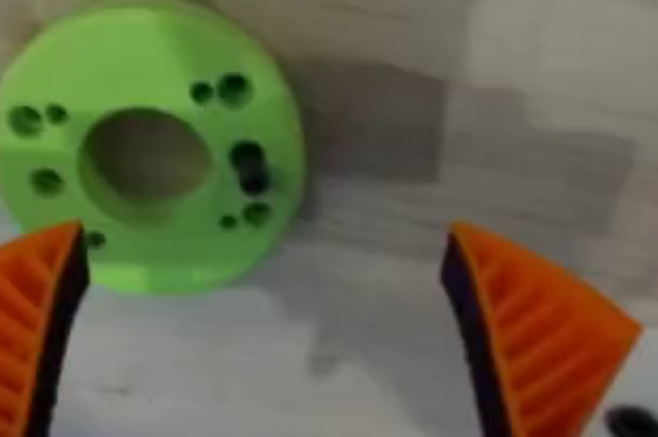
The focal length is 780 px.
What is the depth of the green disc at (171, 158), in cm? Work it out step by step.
True size ≈ 8.5 cm
Endpoints: (26, 48), (276, 237)
Size in the image = √((276 − 26)² + (237 − 48)²) = 313 px
Distance from the camera = focal length × true size ÷ size in the image = 780 × 8.5 ÷ 313 = 21.2 cm
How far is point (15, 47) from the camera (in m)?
0.220
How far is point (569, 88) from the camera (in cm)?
22.3
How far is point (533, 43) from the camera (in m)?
0.216
